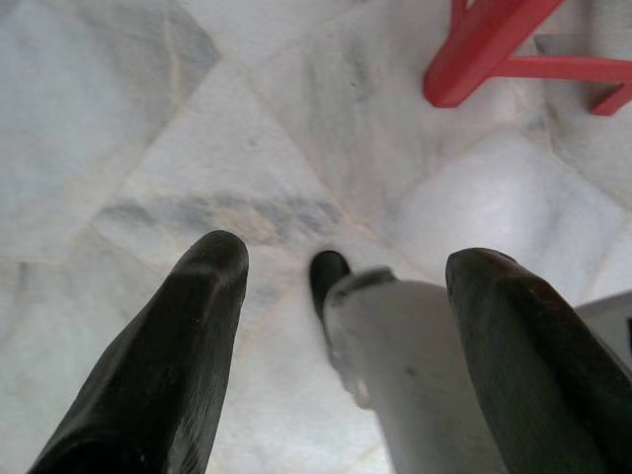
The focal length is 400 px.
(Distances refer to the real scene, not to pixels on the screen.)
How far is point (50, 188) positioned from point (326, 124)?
464 millimetres

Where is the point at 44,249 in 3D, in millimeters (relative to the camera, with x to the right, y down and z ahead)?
(-439, 17, 652)

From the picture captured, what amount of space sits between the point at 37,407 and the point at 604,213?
3.241 feet

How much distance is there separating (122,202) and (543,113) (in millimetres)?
720

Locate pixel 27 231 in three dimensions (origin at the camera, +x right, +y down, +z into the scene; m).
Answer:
(-0.469, -0.012, 0.652)

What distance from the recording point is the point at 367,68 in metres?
0.67

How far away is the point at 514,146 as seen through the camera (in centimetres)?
66.7

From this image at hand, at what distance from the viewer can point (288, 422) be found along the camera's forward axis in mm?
645

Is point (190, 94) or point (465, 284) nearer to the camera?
point (465, 284)

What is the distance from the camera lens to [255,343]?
25.51 inches

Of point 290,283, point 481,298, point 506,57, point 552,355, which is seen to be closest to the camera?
point 552,355

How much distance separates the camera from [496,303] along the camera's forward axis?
0.08 m

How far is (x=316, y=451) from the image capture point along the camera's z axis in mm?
643

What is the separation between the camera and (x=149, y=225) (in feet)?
2.15

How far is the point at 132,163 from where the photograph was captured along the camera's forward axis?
25.90 inches

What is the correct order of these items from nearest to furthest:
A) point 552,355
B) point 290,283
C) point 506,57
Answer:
point 552,355 < point 506,57 < point 290,283

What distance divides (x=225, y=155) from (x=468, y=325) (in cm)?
61.8

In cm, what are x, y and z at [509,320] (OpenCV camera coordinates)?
(3.5, 1.5, 7.1)

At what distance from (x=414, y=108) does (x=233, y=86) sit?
0.30 meters

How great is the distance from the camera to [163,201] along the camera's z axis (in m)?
0.66

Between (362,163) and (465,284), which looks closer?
(465,284)

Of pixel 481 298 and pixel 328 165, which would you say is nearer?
pixel 481 298

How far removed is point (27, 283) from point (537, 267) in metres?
0.84
